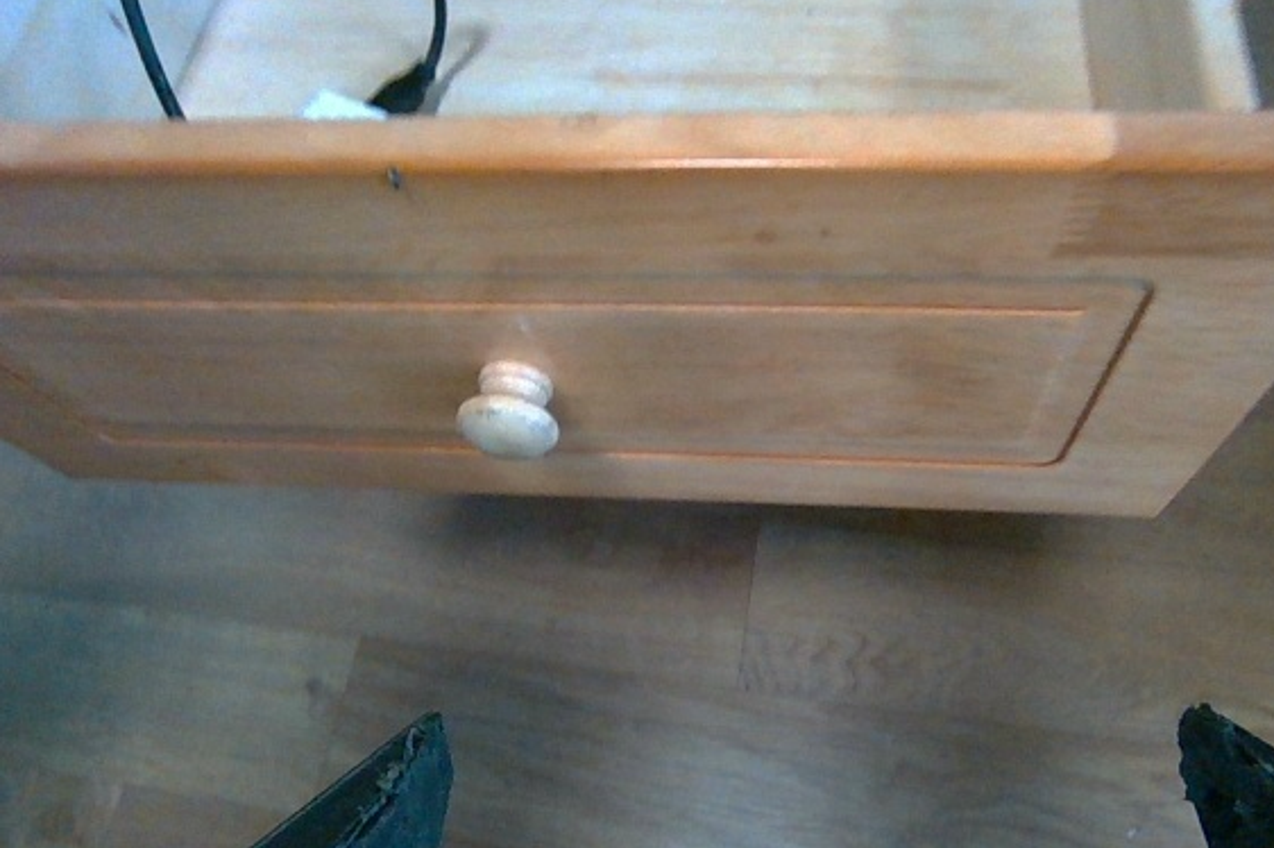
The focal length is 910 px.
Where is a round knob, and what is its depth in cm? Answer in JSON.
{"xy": [506, 420], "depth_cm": 21.8}
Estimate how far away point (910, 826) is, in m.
0.498
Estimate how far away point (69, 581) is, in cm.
60.6
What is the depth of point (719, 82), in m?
0.319
